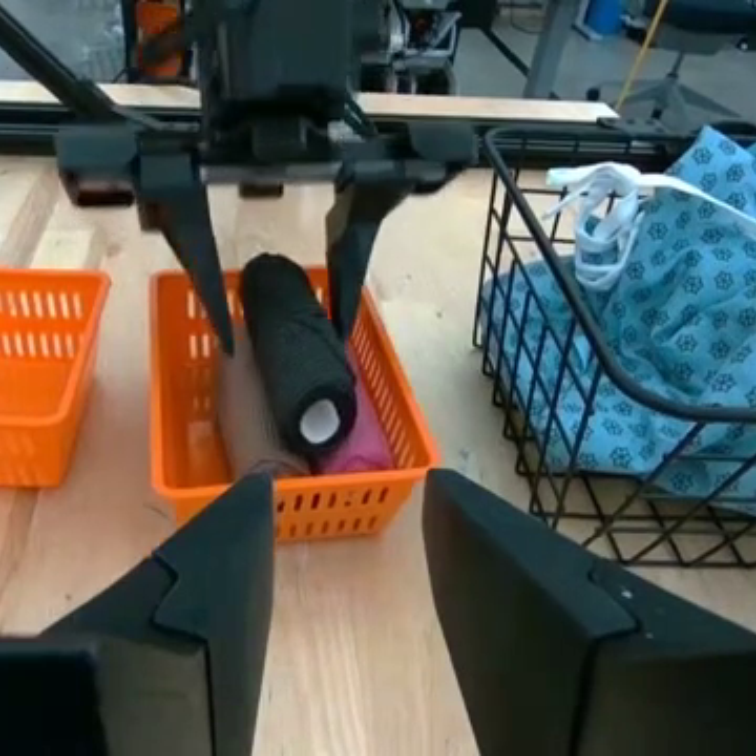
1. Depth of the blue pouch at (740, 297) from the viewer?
0.321 metres
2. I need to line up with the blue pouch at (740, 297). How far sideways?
right by 0.209 metres
